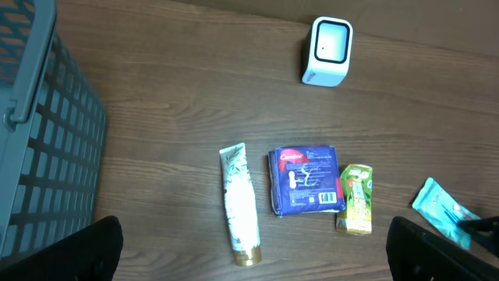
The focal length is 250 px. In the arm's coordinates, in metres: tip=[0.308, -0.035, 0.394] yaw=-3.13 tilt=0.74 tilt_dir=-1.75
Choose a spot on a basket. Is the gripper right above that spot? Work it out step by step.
Basket: pixel (52, 113)
Going straight down, the gripper lands at: (213, 214)
Error right in the image ~ -0.192 m
Error up in the image ~ 0.109 m
Image right, in the arm's axes = (cos(yaw), sin(yaw)) = (cos(-3.13), sin(-3.13)) = (-1.000, -0.012)
Image up, in the arm's axes = (-sin(yaw), cos(yaw)) = (0.012, -1.000)
Move = error right * image right + error up * image up = -0.192 * (-1.000, -0.012) + 0.109 * (0.012, -1.000) = (0.193, -0.107) m
Goal = tip + move = (0.308, -0.035) + (0.193, -0.107) = (0.501, -0.142) m
Distance to move = sqrt(0.193**2 + (-0.107)**2) = 0.221 m
Lined up (within 0.02 m)? 0.221 >= 0.02, so no
